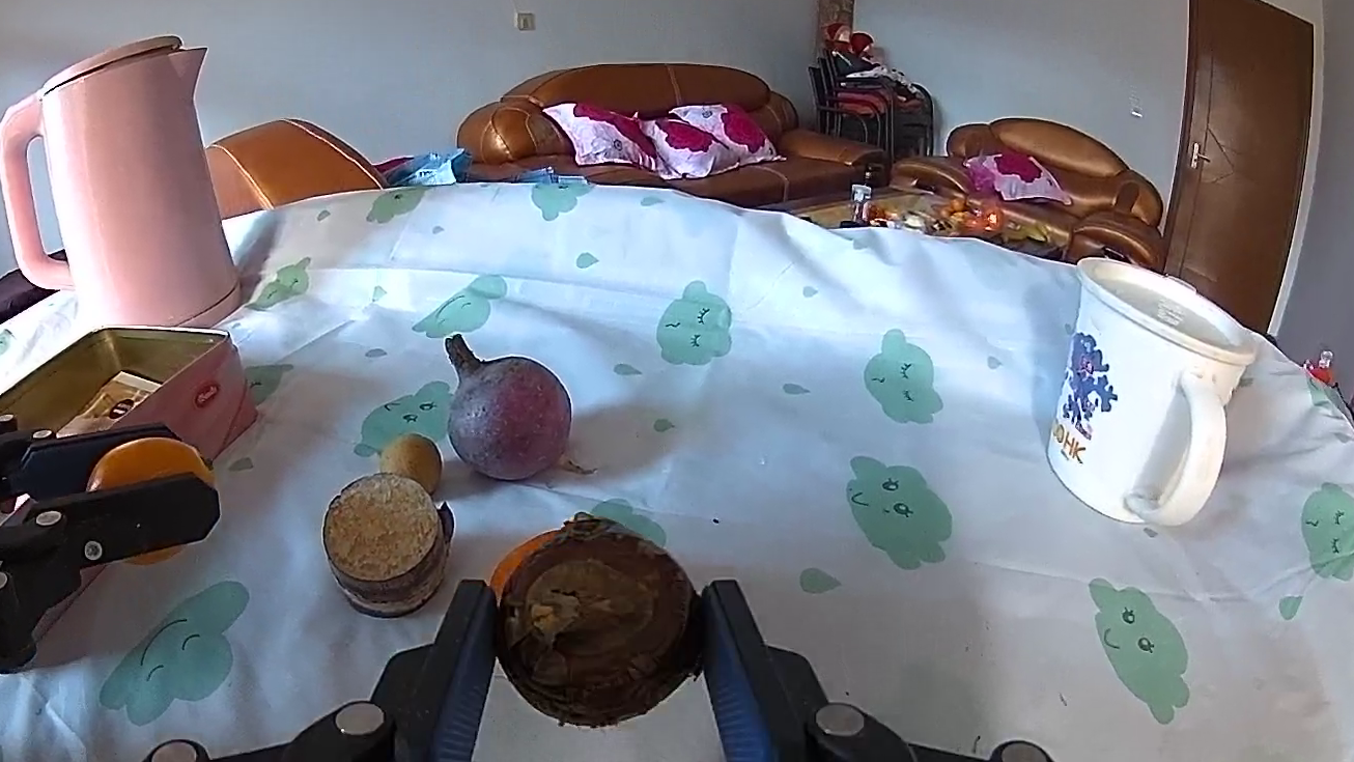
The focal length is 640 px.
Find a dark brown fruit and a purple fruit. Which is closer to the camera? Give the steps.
Dark brown fruit: at (599, 628), depth: about 10.2 cm
Purple fruit: at (508, 418), depth: about 23.5 cm
Comparison: 10.2 < 23.5
Answer: dark brown fruit
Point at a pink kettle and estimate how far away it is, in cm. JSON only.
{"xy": [133, 194], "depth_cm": 33.8}
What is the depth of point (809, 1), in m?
3.528
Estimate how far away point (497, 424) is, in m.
0.235
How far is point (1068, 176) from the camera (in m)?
2.518
